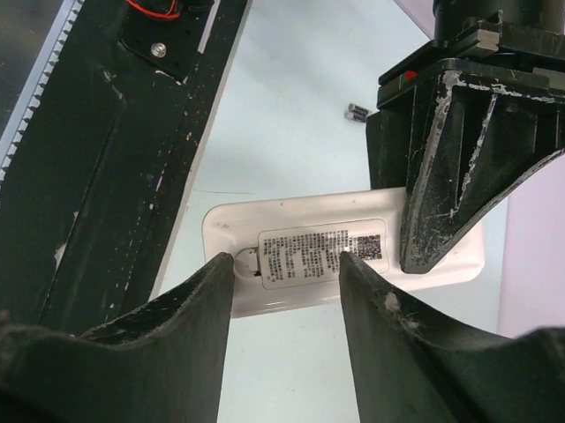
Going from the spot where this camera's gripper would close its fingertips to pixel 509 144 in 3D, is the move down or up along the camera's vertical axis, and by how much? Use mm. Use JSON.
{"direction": "up", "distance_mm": 47}

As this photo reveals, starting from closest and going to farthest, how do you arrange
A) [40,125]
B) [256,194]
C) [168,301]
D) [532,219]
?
[168,301] → [40,125] → [256,194] → [532,219]

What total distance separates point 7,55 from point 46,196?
0.116 meters

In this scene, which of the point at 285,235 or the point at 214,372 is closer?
the point at 214,372

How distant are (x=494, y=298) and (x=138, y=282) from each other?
711mm

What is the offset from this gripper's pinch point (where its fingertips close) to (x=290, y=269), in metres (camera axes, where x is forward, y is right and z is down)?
(0.007, 0.002, 0.006)

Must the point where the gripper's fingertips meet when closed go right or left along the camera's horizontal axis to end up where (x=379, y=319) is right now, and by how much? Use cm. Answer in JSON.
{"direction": "right", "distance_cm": 2.0}

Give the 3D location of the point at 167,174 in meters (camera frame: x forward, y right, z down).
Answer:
(0.379, -0.115, -0.037)

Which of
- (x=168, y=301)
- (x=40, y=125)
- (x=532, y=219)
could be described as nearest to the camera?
(x=168, y=301)

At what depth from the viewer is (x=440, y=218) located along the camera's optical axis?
0.160 metres

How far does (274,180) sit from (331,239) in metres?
0.302

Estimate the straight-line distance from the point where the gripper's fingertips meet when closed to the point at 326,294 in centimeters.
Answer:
2.7

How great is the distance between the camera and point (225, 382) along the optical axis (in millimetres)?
399

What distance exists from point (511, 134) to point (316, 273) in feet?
0.343

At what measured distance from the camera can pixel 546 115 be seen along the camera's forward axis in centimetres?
16.3

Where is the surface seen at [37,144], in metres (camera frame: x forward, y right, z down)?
(0.310, -0.200, -0.054)

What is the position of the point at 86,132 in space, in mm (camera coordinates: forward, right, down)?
(333, -172, -69)

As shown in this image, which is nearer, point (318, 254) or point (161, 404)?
point (161, 404)

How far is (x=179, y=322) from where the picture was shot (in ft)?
0.252

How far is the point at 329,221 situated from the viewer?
0.162 metres

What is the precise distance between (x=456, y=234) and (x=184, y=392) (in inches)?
5.17

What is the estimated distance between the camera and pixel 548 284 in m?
0.718

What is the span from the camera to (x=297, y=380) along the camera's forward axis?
17.88 inches

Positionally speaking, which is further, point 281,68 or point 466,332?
point 281,68

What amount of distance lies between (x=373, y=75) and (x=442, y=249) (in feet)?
1.597

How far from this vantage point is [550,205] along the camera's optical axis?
762mm

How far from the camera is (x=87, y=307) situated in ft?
1.066
